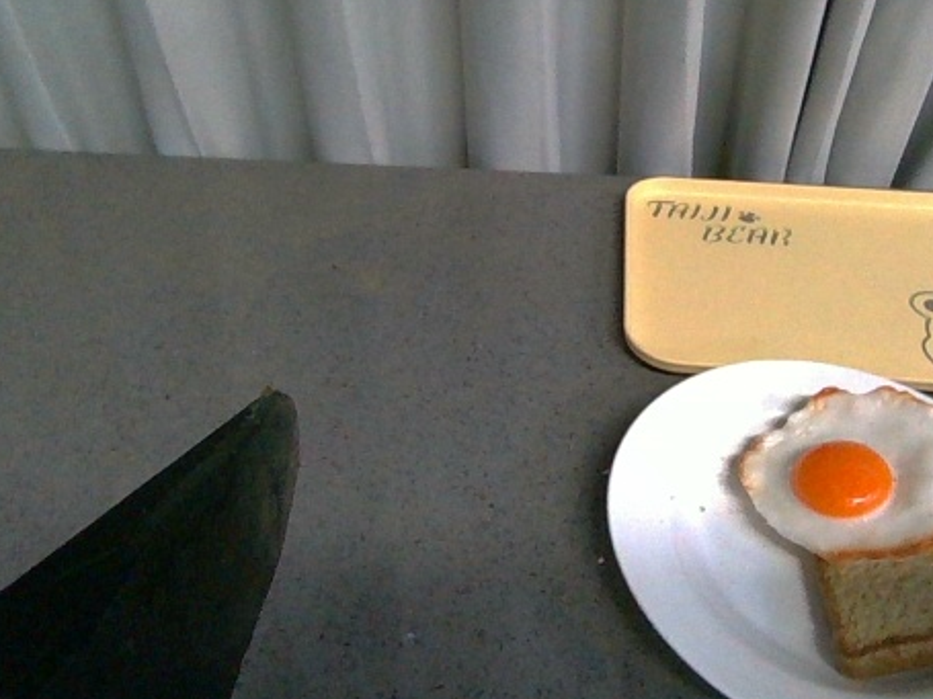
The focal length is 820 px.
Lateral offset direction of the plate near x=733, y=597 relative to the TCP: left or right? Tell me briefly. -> right
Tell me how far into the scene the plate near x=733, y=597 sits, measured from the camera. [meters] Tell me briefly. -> 0.350 m, roughly.
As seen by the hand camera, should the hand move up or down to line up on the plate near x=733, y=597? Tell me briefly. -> Move down in the image.
